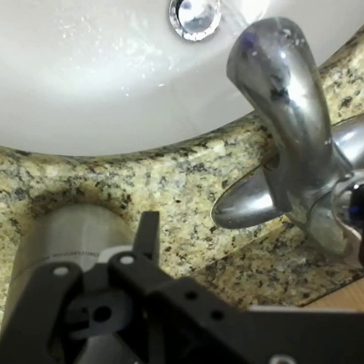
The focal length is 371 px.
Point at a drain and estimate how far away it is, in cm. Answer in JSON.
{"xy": [195, 16], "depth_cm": 24.0}
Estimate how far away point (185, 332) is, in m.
0.085
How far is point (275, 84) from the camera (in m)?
0.176
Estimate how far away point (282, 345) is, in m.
0.074
